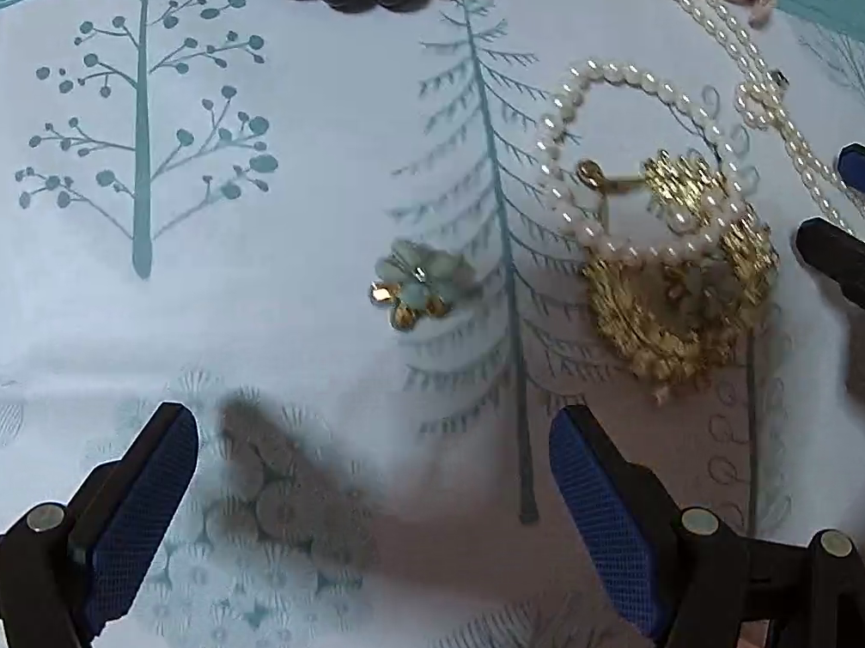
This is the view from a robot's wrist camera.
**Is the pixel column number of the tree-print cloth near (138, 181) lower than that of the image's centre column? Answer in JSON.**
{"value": "yes"}

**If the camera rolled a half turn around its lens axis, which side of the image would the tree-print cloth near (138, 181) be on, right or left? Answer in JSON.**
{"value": "right"}

